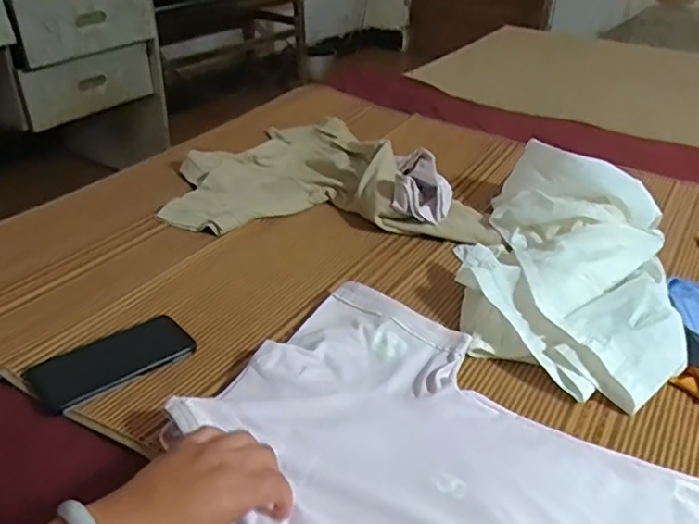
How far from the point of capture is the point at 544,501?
512 mm

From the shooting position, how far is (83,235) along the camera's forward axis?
83.1 cm

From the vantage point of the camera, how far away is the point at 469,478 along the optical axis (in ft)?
1.735

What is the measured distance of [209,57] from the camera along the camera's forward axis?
7.054ft

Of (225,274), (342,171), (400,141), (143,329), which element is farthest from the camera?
(400,141)

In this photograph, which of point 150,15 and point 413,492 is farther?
point 150,15

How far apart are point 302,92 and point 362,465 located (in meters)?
0.960

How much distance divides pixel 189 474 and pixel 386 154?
0.627 metres

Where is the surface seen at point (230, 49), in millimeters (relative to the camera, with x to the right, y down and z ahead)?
(-444, -794, 2208)

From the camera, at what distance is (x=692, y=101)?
54.48 inches

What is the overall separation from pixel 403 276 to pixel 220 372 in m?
0.288

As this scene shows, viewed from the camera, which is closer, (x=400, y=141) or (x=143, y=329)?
(x=143, y=329)

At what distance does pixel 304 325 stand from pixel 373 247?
0.209 meters

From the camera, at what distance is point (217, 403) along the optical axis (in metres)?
0.559

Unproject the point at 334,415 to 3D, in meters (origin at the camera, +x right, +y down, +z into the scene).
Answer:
(-0.015, 0.150, 0.579)

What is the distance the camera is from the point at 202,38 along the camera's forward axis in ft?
6.681

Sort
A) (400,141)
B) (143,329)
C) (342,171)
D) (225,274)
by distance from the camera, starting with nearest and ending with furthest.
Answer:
(143,329)
(225,274)
(342,171)
(400,141)

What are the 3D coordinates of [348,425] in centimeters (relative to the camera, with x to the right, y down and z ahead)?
(-0.1, 15.8, 57.1)

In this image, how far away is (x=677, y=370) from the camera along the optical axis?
630 millimetres

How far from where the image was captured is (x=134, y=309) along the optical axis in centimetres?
71.6

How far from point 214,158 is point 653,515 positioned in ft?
2.579

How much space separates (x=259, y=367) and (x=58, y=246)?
0.392 m

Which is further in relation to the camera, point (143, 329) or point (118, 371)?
point (143, 329)
